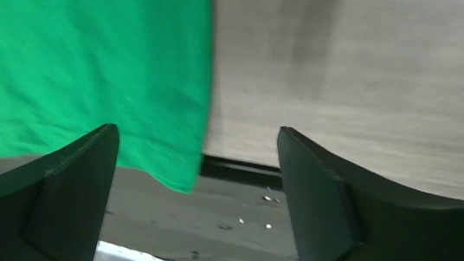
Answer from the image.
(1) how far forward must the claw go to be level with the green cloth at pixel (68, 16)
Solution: roughly 6.3 cm
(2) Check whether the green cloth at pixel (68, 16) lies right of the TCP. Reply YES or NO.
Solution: NO
